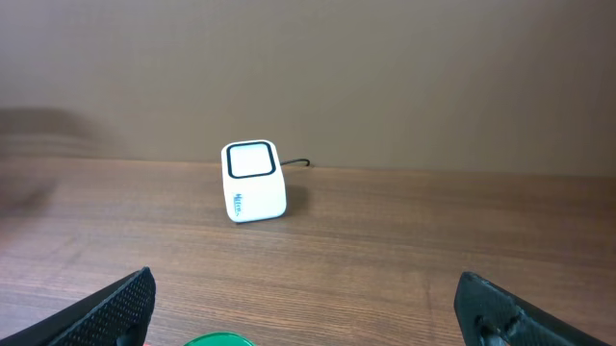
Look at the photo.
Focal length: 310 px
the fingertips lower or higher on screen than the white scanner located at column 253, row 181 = lower
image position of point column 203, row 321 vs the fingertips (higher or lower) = lower
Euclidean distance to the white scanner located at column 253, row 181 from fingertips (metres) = 0.380
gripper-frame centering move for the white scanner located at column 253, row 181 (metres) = 0.079 to the left; 0.135 down
